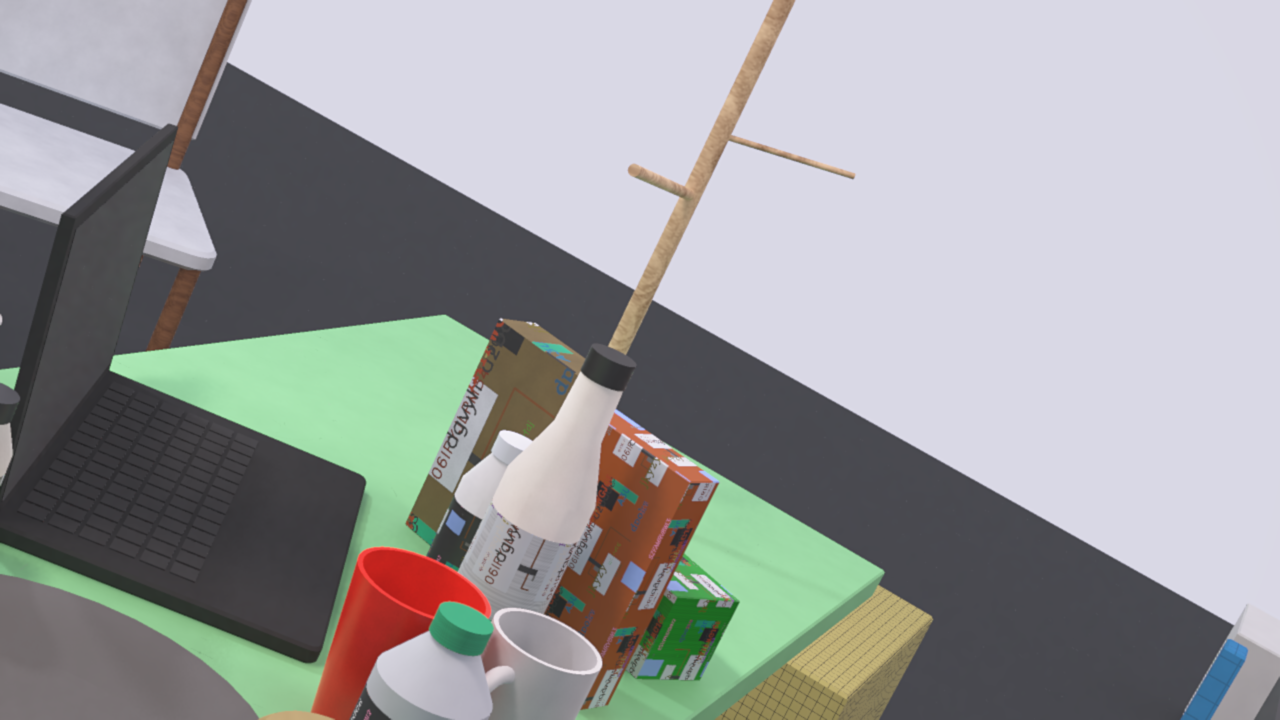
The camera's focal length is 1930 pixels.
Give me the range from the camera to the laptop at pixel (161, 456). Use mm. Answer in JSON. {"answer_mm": 1305}
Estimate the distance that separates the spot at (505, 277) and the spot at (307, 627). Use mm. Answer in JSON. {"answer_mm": 4154}
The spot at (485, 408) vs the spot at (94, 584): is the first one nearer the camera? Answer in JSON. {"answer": false}
